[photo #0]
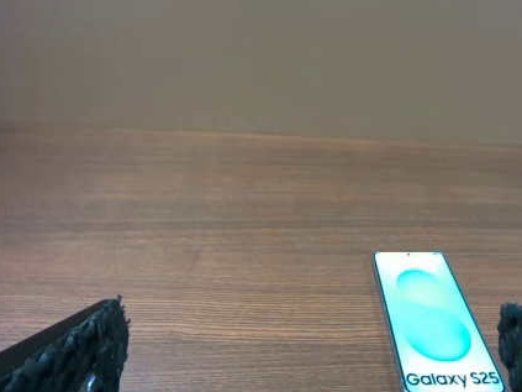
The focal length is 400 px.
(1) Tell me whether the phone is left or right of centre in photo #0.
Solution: right
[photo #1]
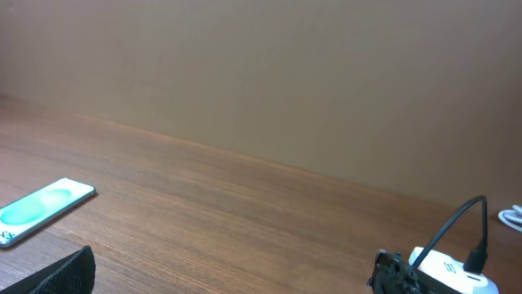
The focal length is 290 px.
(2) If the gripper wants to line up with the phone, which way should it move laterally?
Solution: left
